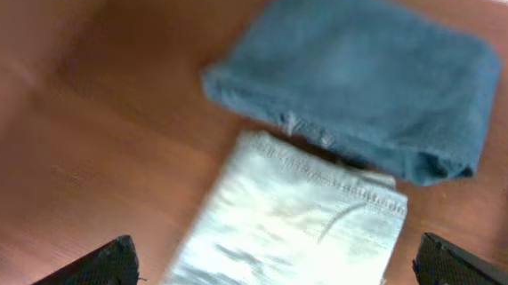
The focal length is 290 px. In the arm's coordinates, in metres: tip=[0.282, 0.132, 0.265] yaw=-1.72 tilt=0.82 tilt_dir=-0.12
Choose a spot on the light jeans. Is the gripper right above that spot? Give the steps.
Light jeans: at (296, 227)
Where the gripper would land: (285, 254)
Offset right in the image ≈ 0.013 m
Offset up in the image ≈ 0.027 m
Image right, in the arm's axes = (cos(yaw), sin(yaw)) = (cos(-1.72), sin(-1.72)) = (-0.149, -0.989)
Image up, in the arm's axes = (-sin(yaw), cos(yaw)) = (0.989, -0.149)
Move = offset right × image right + offset up × image up = 0.013 × (-0.149, -0.989) + 0.027 × (0.989, -0.149) = (0.025, -0.017) m
New position = tip + move = (0.282, 0.132) + (0.025, -0.017) = (0.307, 0.115) m
Length of the move = √(0.025² + (-0.017)²) = 0.030 m
Lined up (within 0.02 m)? 0.030 ≥ 0.02, so no
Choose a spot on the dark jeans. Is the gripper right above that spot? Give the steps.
Dark jeans: at (358, 76)
Where the gripper would land: (285, 254)
Offset right in the image ≈ 0.092 m
Offset up in the image ≈ 0.209 m
Image right, in the arm's axes = (cos(yaw), sin(yaw)) = (cos(-1.72), sin(-1.72)) = (-0.149, -0.989)
Image up, in the arm's axes = (-sin(yaw), cos(yaw)) = (0.989, -0.149)
Move = offset right × image right + offset up × image up = 0.092 × (-0.149, -0.989) + 0.209 × (0.989, -0.149) = (0.193, -0.122) m
New position = tip + move = (0.282, 0.132) + (0.193, -0.122) = (0.475, 0.010) m
Length of the move = √(0.193² + (-0.122)²) = 0.228 m
Lined up (within 0.02 m)? 0.228 ≥ 0.02, so no
